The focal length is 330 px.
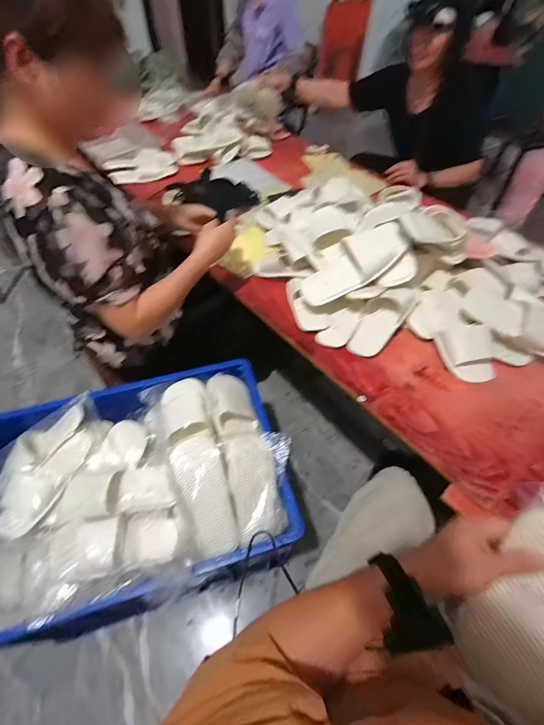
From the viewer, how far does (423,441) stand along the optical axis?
64.9 cm

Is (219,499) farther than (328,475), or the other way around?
(328,475)

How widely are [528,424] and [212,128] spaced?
1672 mm

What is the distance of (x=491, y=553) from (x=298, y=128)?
248.9 centimetres

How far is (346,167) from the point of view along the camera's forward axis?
56.32 inches

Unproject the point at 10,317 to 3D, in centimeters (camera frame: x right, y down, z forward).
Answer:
(-125.7, -21.4, 158.3)

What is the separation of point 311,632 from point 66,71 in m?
0.894

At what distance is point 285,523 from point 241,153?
1560 mm

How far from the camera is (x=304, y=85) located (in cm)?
190.5

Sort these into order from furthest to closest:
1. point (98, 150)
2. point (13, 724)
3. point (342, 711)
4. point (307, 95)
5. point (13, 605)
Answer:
point (307, 95) > point (98, 150) > point (13, 724) > point (13, 605) > point (342, 711)

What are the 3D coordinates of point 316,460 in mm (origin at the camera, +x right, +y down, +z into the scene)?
(158, 349, 1170)

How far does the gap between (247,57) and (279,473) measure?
237.7 centimetres

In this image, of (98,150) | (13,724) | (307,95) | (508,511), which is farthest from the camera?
(307,95)

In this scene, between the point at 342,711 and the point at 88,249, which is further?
the point at 88,249

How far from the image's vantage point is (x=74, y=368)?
1.258 meters

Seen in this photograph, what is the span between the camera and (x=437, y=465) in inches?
24.56

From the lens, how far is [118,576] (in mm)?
610

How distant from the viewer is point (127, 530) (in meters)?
0.665

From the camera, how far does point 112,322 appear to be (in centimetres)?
72.6

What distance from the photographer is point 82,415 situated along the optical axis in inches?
31.36

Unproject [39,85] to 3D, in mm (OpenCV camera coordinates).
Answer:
(-395, -472, 561)

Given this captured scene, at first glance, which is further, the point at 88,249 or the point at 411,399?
the point at 411,399

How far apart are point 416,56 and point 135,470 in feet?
5.802
